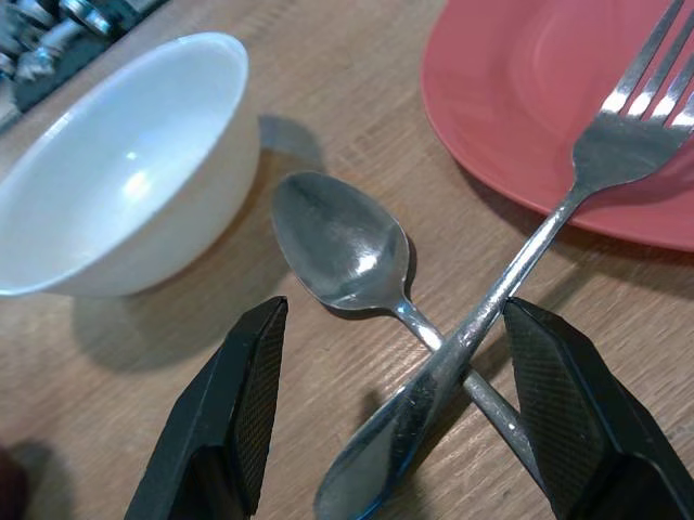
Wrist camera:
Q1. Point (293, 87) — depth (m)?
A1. Maybe 0.235 m.

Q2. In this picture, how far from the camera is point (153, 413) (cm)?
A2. Close to 16.6 cm.

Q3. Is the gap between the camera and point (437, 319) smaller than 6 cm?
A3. Nope

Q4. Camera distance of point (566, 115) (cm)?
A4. About 15.5 cm.

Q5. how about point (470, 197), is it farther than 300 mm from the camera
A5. Nope

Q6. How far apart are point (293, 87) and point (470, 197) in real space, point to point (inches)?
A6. It comes to 5.0 in.

